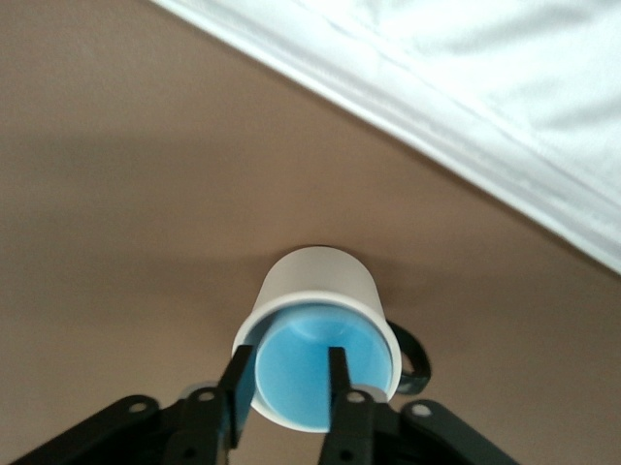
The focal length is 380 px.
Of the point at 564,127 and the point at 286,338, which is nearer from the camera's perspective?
the point at 286,338

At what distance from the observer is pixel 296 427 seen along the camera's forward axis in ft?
0.69

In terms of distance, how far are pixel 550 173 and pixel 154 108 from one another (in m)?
0.27

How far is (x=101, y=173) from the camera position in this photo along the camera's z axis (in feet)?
0.88

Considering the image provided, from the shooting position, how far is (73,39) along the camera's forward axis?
23.9 centimetres

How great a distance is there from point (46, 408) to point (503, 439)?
0.41 metres

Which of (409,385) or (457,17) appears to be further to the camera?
(409,385)

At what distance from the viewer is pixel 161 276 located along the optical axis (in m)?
0.29

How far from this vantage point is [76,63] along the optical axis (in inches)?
9.61

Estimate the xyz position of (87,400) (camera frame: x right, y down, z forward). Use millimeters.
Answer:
(-206, 150, 340)

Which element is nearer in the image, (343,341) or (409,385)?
(343,341)

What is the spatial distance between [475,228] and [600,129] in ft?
0.31

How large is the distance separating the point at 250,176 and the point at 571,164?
0.698 ft

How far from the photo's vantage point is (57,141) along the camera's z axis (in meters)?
0.26

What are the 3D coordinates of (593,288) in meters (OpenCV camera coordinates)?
(0.205, 0.038, 0.272)

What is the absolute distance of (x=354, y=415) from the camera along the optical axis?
0.355ft

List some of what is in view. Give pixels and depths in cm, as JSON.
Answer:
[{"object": "white mug", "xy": [316, 275], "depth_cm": 22.1}, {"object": "blue cup", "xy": [296, 333], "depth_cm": 21.2}]

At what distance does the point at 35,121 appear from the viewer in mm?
258
